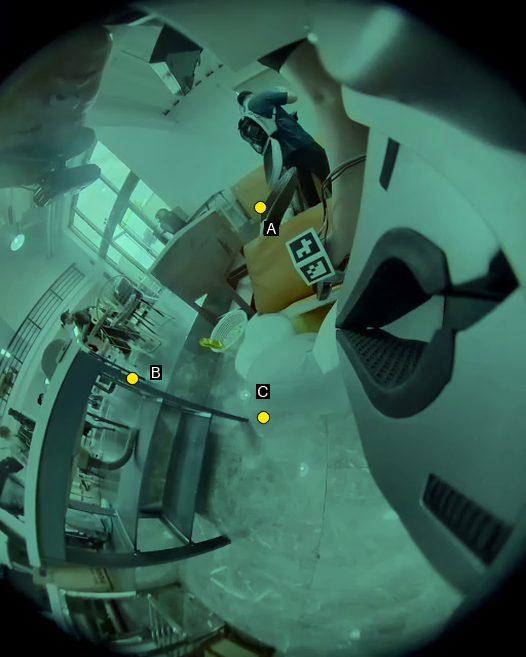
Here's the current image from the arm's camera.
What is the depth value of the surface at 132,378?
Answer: It's about 399 millimeters away.
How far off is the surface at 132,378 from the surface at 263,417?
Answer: About 622 millimeters, straight-line.
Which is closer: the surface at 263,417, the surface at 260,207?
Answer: The surface at 263,417 is closest.
